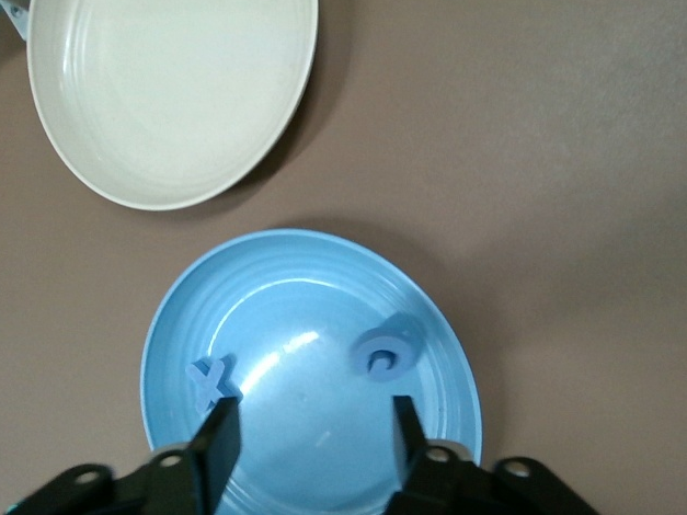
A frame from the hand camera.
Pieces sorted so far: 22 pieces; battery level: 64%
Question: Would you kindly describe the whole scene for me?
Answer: Two dishes rest on a plain brownish surface, a cream one at the upper left and a light blue one at the bottom. The blue dish holds a couple of small blue pieces, and a black gripper reaches in from the bottom edge.

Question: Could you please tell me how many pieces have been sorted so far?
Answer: So far, 22 pieces have been sorted.

Question: Please determine whether the spot at pixel <144, 466> is closer to the camera than the spot at pixel <296, 443>.
Answer: yes

Question: The spot at pixel <132, 159> and the spot at pixel <587, 380>: which one is nearer to the camera?
Answer: The spot at pixel <587, 380> is closer.

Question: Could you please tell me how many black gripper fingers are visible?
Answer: Two gripper fingers.

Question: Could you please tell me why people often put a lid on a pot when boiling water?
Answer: A lid keeps the heat in, so the water boils faster.

Question: Would you say the round blue letter near <385, 354> lies more than 0.1 m from where the camera is?
Answer: yes

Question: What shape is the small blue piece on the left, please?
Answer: It is shaped like an X.

